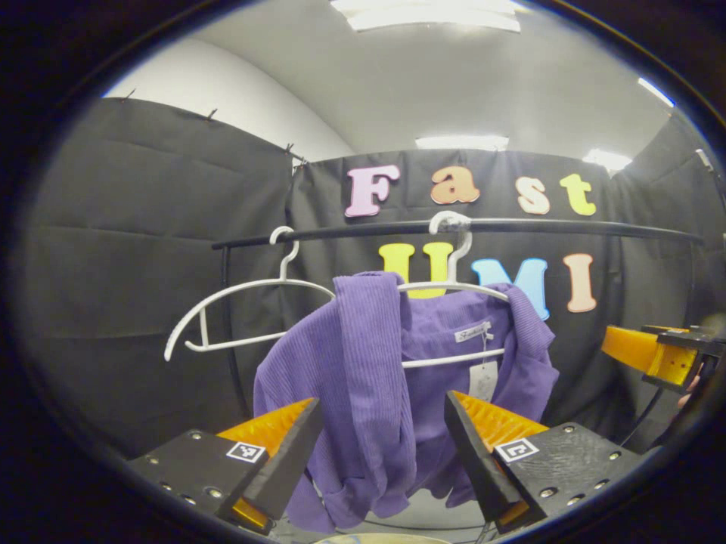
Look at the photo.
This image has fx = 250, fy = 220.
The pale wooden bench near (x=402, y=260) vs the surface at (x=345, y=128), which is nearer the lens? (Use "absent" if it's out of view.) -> absent
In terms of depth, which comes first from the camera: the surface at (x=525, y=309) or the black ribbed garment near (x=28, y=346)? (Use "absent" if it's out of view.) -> absent
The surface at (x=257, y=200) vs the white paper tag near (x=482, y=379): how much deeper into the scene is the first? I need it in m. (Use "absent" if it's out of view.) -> Approximately 0.859 metres.
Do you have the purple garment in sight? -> Yes.
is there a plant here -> No.
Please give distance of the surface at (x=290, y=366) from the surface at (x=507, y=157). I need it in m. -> Approximately 1.478 metres.
